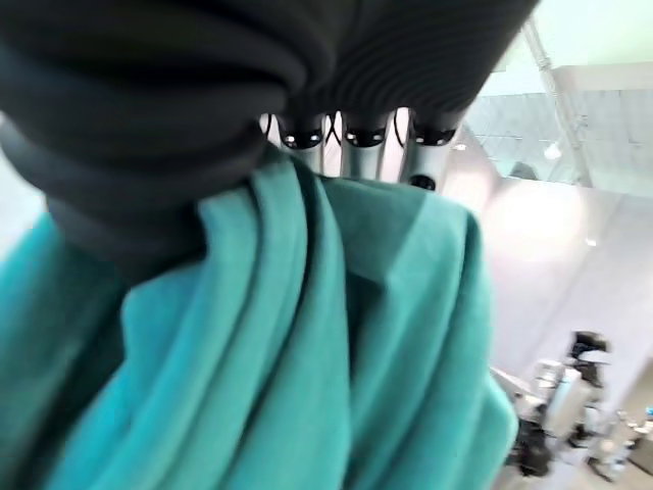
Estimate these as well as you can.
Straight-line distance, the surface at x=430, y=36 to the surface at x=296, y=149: 2 in.
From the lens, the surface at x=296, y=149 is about 4 in away.
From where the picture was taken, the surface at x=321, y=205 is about 3 in away.
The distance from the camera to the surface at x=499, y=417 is 3 in.
